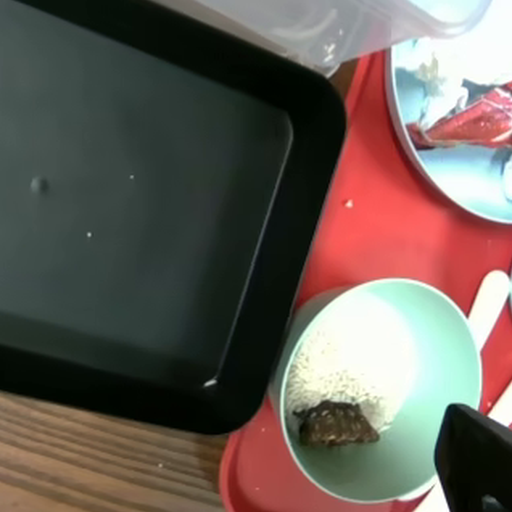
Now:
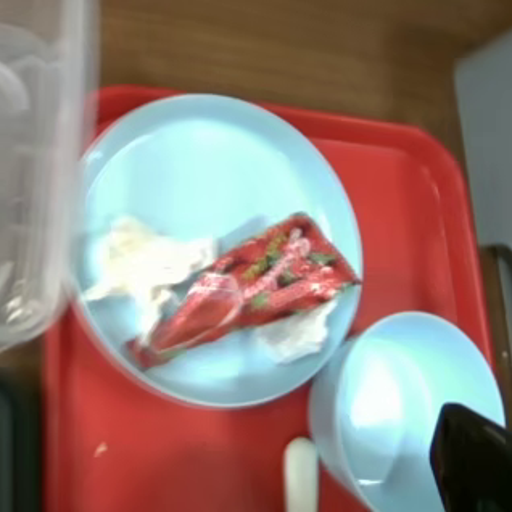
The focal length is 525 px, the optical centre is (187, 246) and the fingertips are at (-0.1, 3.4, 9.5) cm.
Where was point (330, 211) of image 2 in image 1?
out of view
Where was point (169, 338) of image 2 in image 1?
[442, 134]
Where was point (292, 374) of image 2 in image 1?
out of view
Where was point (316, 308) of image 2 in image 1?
out of view
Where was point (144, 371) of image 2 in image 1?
[415, 149]
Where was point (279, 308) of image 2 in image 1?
out of view
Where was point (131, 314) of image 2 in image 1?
[417, 100]
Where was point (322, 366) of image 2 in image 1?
out of view
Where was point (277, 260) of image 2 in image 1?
out of view
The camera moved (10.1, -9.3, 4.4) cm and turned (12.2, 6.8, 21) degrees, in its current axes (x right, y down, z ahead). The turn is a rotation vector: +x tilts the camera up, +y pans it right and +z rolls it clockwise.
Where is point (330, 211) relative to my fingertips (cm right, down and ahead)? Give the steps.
Match in image 1: out of view, so can't triangulate
Estimated depth: about 33.9 cm
Right of the camera = (x - centre x) * depth / focal length = (330 - 187) * 33.9 / 525 = 9.2 cm
Down from the camera = (y - centre y) * depth / focal length = (211 - 246) * 33.9 / 525 = -2.3 cm
From the fingertips = (right, down, depth) - fingertips = (9.2, -2.3, 33.9) - (-0.1, 3.4, 9.5) = (9.3, -5.7, 24.4) cm
If I closed now, would that point be between the fingertips? no
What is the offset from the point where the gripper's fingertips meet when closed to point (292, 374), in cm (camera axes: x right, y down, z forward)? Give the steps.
Match in image 1: out of view, so can't triangulate
Estimated depth: about 30.6 cm
Right of the camera = (x - centre x) * depth / focal length = (292 - 187) * 30.6 / 525 = 6.1 cm
Down from the camera = (y - centre y) * depth / focal length = (374 - 246) * 30.6 / 525 = 7.5 cm
From the fingertips = (right, down, depth) - fingertips = (6.1, 7.5, 30.6) - (-0.1, 3.4, 9.5) = (6.2, 4.1, 21.1) cm
If I closed now, would that point be between the fingertips? no
